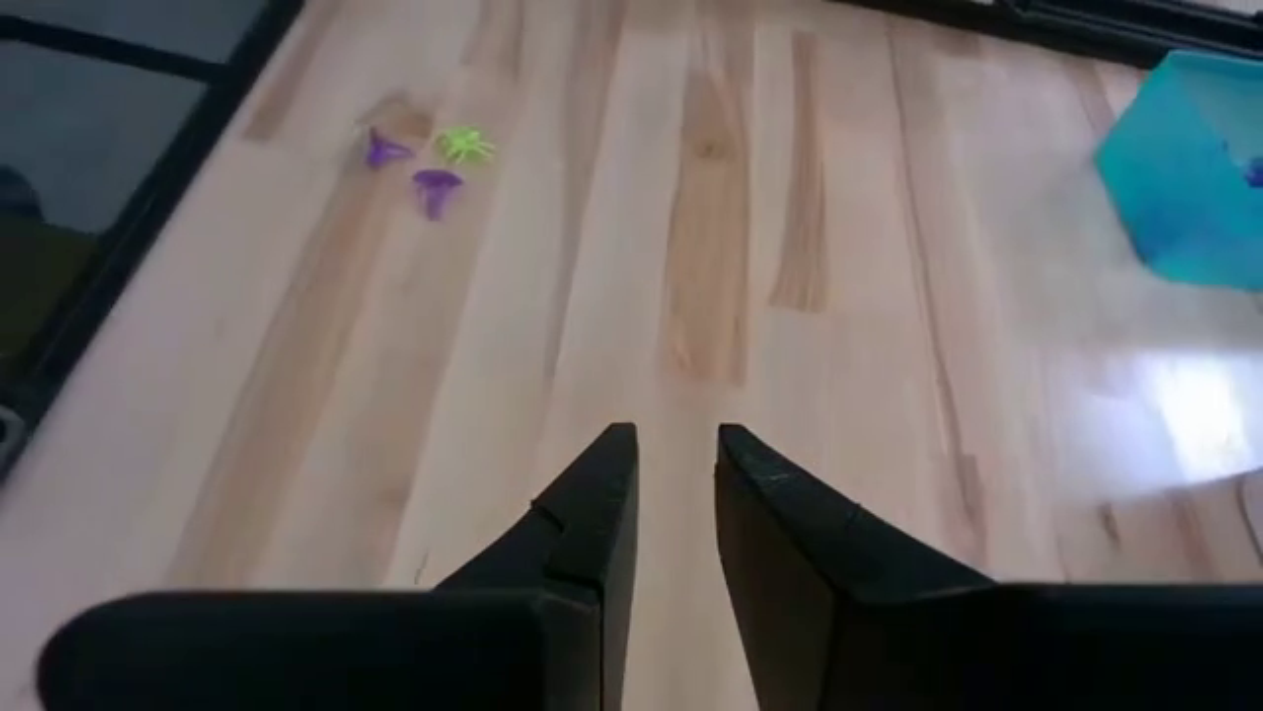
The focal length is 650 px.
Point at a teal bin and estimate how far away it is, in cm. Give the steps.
Location: (1181, 149)
Edge pixels: (1179, 52), (1179, 279)
Span in the image = 279 - 52 = 227 px
True span ≈ 13.4 cm
Distance from the camera = focal length · true span / span in the image = 650 · 13.4 / 227 = 38.4 cm
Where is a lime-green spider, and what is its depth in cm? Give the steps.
Location: (462, 145)
Edge pixels: (439, 145), (492, 145)
Span in the image = 492 - 439 = 53 px
True span ≈ 2.8 cm
Distance from the camera = focal length · true span / span in the image = 650 · 2.8 / 53 = 34.3 cm
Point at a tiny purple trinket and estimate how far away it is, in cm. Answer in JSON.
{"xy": [437, 180], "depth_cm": 32.7}
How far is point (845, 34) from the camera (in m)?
0.45
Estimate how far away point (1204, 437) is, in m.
0.32
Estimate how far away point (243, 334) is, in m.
0.27
